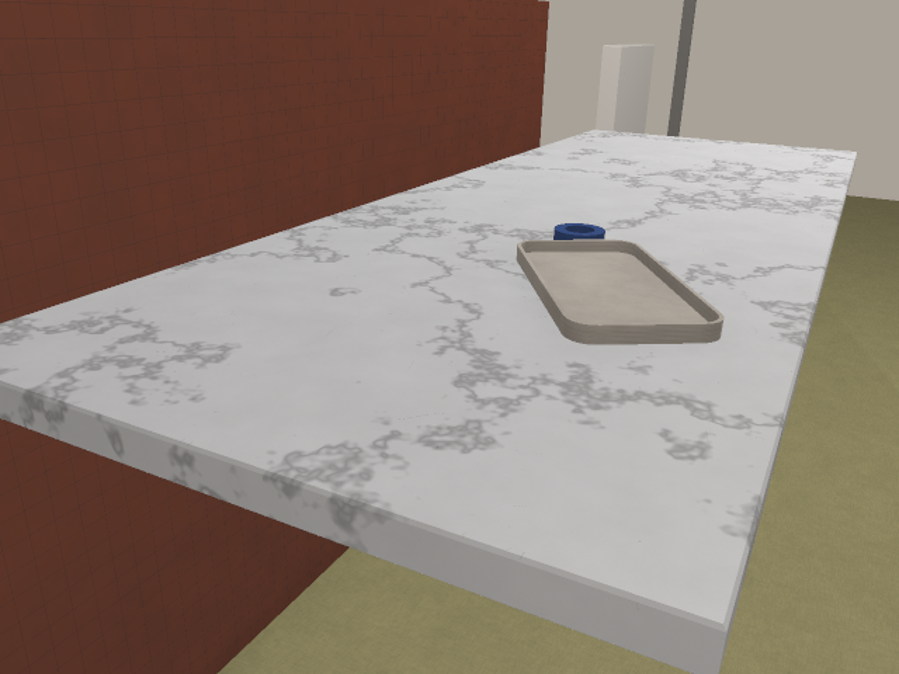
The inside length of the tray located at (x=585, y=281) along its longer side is 0.237 meters.
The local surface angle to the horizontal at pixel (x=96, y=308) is 0 deg.
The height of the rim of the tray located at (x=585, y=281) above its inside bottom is 0.012 meters.
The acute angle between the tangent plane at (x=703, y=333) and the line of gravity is 0 deg.
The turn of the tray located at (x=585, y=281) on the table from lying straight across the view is 85 deg.
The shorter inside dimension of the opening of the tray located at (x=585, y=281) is 0.119 meters.
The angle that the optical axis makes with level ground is 22 deg.
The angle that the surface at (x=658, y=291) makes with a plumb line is 90 deg.
